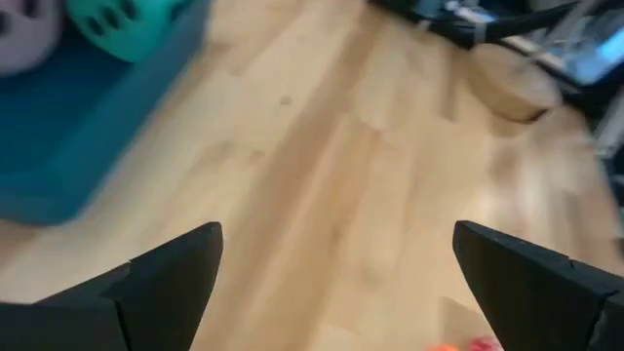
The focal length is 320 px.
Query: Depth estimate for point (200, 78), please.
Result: 0.294 meters
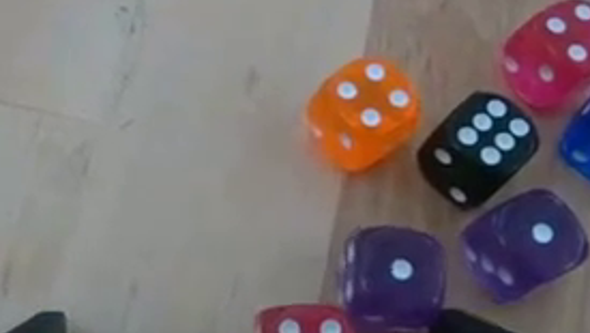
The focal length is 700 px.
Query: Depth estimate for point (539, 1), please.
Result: 0.145 meters
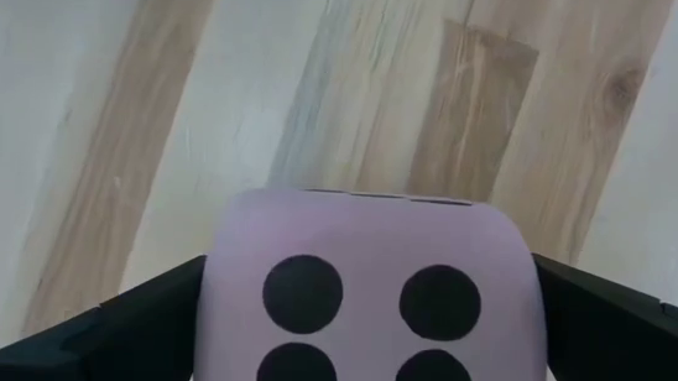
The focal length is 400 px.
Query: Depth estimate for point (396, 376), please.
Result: 0.081 meters
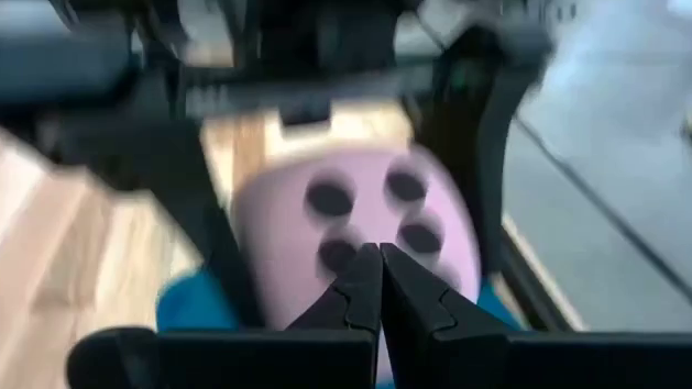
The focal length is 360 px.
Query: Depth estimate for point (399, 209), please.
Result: 0.120 meters
